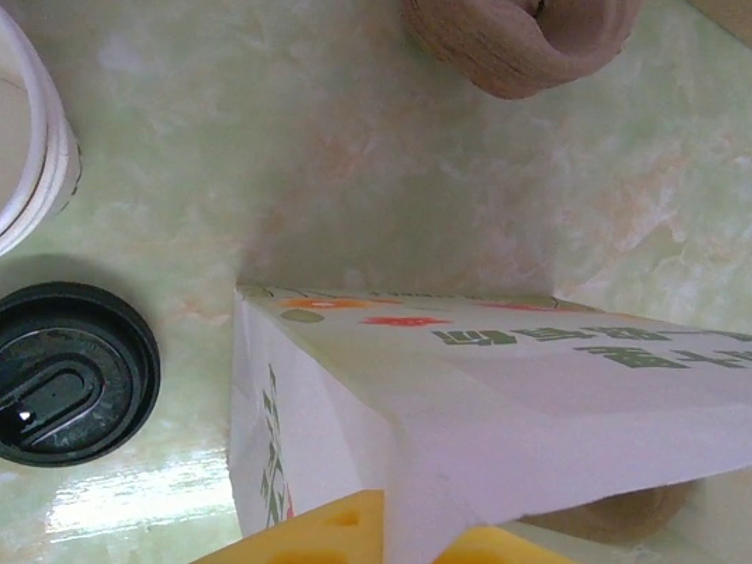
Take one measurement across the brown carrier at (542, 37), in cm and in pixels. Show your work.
True size ≈ 9.7 cm
Edges: (416, 37), (626, 37)
Apparent size = 626 - 416 = 210 px
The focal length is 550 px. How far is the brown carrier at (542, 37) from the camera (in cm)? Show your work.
Distance from the camera = focal length * true size / apparent size = 550 * 9.7 / 210 = 25.4 cm
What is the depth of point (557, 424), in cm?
9.5
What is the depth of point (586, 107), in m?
0.356
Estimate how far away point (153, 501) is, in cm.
30.6
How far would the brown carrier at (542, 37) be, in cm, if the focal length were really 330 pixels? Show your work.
Distance from the camera = focal length * true size / apparent size = 330 * 9.7 / 210 = 15.2 cm
